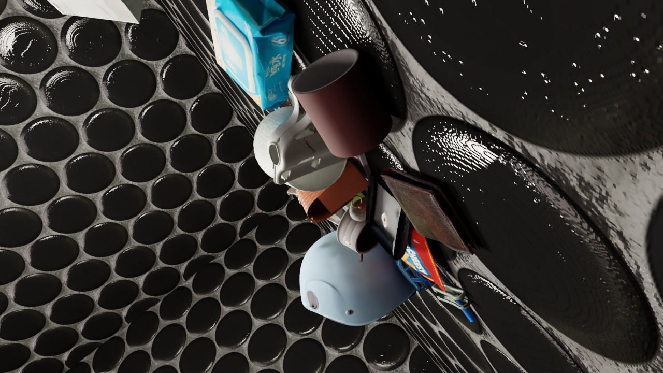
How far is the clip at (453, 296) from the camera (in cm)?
76.9
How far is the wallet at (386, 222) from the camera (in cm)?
71.5
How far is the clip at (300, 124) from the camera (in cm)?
61.1
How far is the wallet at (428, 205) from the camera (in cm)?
56.1
